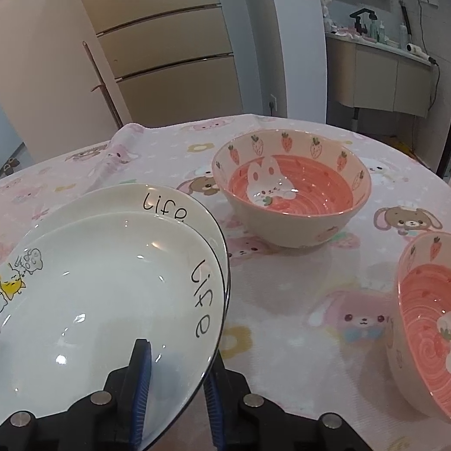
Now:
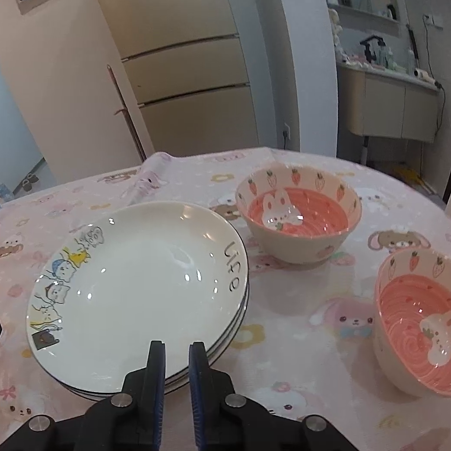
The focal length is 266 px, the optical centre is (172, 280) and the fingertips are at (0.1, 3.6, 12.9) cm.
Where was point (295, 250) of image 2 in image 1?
[289, 231]
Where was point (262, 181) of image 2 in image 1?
[245, 147]
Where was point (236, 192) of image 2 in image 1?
[214, 160]
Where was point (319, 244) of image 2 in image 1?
[319, 224]
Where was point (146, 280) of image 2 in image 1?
[106, 273]
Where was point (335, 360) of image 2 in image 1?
[339, 370]
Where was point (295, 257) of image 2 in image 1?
[288, 240]
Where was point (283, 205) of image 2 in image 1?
[272, 176]
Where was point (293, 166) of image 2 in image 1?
[284, 130]
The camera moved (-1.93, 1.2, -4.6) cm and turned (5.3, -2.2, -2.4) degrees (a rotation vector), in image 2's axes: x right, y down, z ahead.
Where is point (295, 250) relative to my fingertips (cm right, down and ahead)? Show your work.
Same point in image 1: (289, 231)
Lens distortion: significant, but it mostly cancels in the depth
Corrected for the turn = (289, 231) rotated by (-5.3, 2.2, 2.4) degrees = (301, 261)
Shift in y = 261 - 250 = 11 px
Pixels from centre = 261 - 280 = -19 px
Depth = (focal length * move down - pixels from centre * move ahead) / shift = (266 * 1.2 - (-19) * (-4.6)) / 11 = (319.2 - 87.4) / 11 = 231.8 / 11 = 21.1 cm
Right of the camera ≈ 10.6 cm
Down from the camera ≈ -2.6 cm
From the fingertips = (right, down, depth) - fingertips = (10.6, -2.6, 21.1) - (0.1, 3.6, 12.9) = (10.5, -6.2, 8.2) cm
Would closing now pinch that exact spot? no
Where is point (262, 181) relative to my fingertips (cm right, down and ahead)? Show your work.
Same point in image 1: (245, 147)
Lens distortion: too large to triangulate
Estimated depth ≈ 26.1 cm
Right of the camera ≈ 9.6 cm
Down from the camera ≈ -10.7 cm
From the fingertips = (right, down, depth) - fingertips = (9.6, -10.7, 26.1) - (0.1, 3.6, 12.9) = (9.5, -14.3, 13.2) cm
Would closing now pinch that exact spot? no
